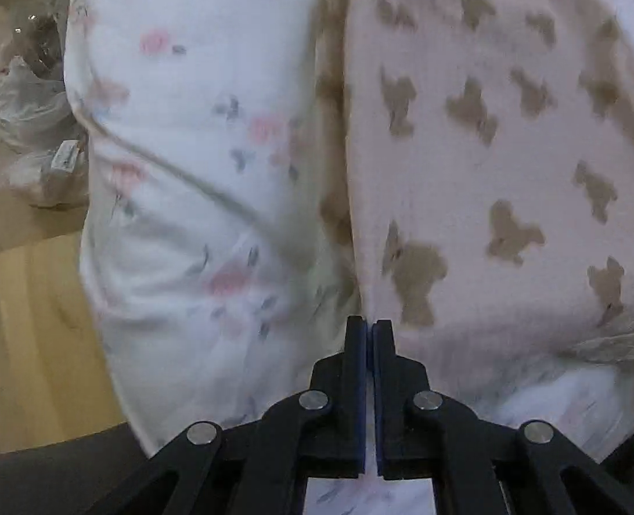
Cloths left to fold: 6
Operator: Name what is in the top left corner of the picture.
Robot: Clear plastic bags
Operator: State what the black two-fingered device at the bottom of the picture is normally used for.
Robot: It is used for grasping and holding objects.
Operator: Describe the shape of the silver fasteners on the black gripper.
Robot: Round
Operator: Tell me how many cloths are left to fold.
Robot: There are 6 cloths left to fold.
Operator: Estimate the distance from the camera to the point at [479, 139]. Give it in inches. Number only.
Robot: 6
